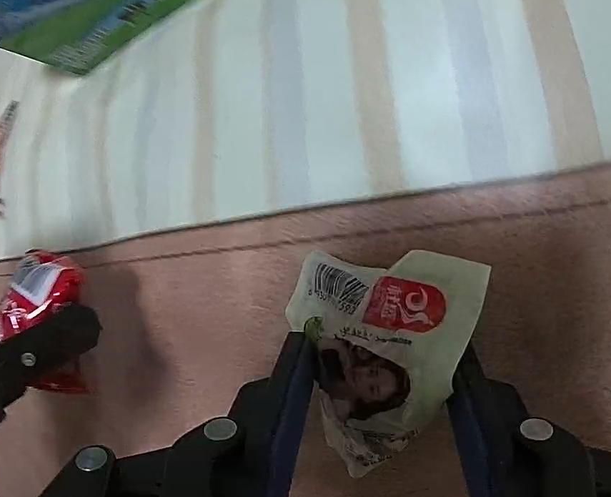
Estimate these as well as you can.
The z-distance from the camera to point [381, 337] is 4.3in.
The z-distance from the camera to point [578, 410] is 4.2in.
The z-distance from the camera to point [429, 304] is 4.2in.
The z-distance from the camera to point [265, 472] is 3.0in.
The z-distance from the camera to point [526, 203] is 4.8in.
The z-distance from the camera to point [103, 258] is 8.3in.
